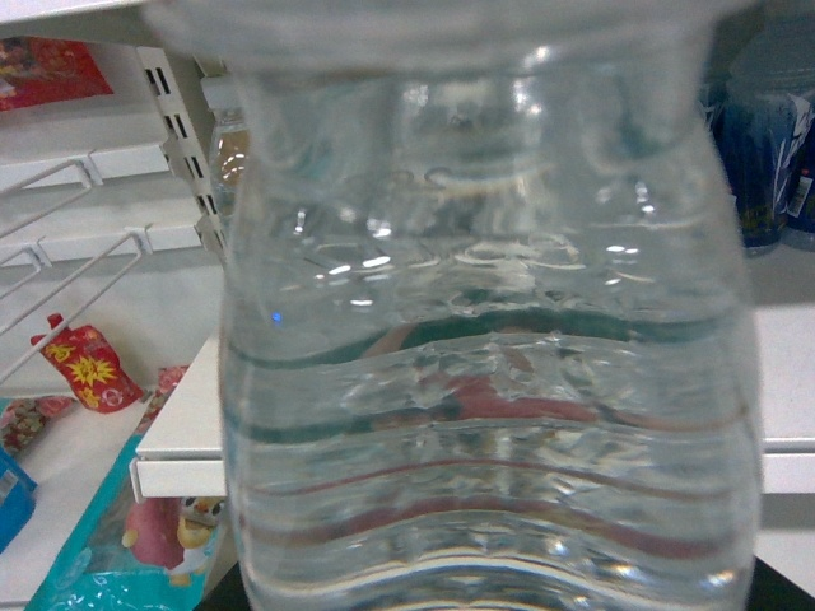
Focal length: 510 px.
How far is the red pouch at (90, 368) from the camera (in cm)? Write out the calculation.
Real size ≈ 14.7 cm
Edge pixels: (61, 331), (122, 408)
Apparent size = √((122 - 61)² + (408 - 331)²) = 98 px
Distance = focal length · real size / apparent size = 510 · 14.7 / 98 = 76.5 cm
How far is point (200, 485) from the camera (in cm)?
36.7
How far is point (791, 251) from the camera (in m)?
0.470
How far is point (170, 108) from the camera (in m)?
0.567
